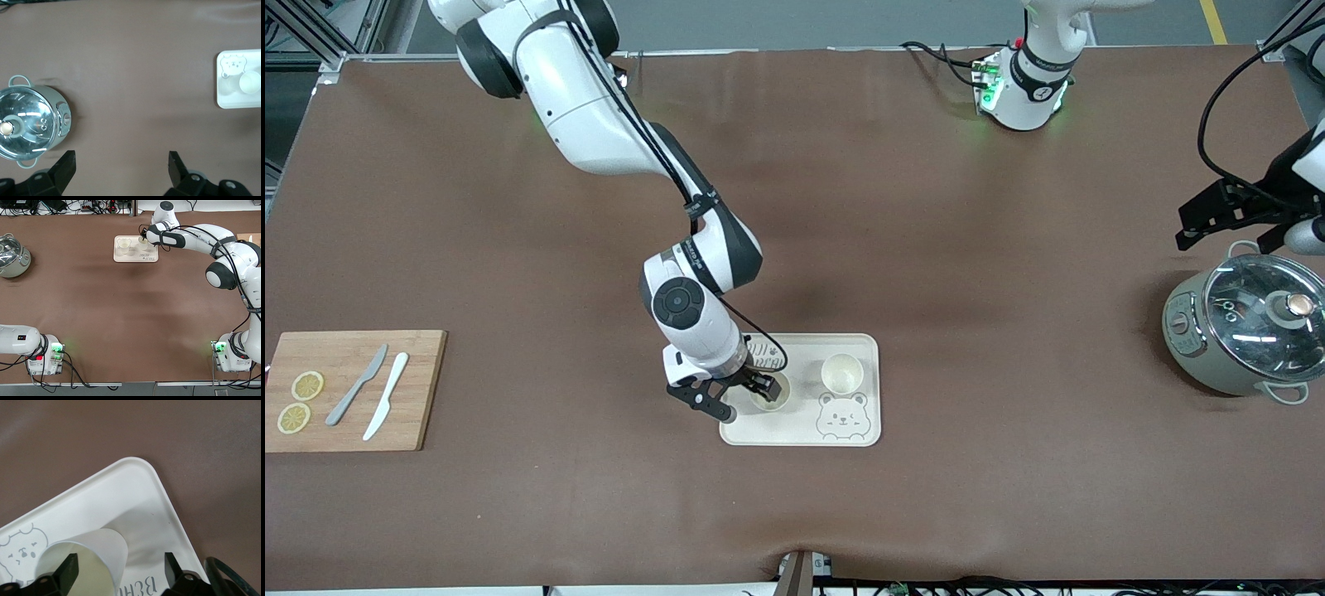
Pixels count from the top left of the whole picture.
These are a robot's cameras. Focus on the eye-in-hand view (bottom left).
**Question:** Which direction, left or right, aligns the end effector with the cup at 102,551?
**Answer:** left

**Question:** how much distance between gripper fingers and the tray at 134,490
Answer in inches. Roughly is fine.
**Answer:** 3 in

